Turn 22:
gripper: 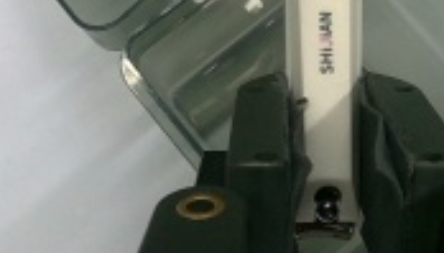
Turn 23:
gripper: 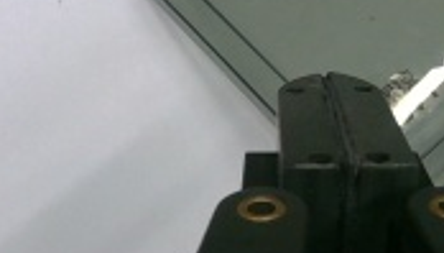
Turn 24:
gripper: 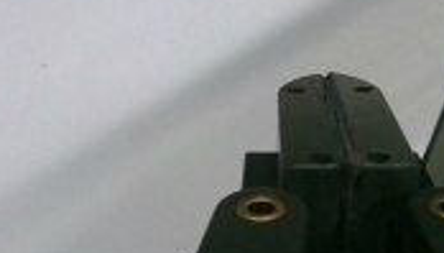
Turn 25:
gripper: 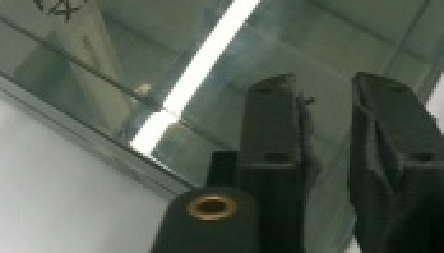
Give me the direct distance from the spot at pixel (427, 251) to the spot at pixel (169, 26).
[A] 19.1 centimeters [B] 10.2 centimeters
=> B
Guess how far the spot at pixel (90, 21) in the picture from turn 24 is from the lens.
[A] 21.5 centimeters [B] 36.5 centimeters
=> A
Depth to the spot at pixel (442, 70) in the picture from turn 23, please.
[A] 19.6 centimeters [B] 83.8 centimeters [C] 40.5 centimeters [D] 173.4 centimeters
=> A
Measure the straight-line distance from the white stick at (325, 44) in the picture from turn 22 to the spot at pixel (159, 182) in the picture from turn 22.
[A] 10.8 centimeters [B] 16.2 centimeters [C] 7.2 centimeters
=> C
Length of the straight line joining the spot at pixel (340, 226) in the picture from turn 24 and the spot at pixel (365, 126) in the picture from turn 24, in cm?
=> 1.9 centimeters
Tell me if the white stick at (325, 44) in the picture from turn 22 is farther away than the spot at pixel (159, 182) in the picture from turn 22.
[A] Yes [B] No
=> B
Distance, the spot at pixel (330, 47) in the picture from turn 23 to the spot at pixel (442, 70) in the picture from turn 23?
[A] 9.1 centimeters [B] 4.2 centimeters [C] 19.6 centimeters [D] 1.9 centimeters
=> B
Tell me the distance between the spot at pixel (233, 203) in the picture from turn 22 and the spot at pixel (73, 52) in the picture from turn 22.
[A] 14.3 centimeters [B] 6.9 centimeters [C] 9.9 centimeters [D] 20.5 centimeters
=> C
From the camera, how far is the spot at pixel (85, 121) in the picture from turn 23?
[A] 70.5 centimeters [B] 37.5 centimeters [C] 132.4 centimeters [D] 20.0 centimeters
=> D
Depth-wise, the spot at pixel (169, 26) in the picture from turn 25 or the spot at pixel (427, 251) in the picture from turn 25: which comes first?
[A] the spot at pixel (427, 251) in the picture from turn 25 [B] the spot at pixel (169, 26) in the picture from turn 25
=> A
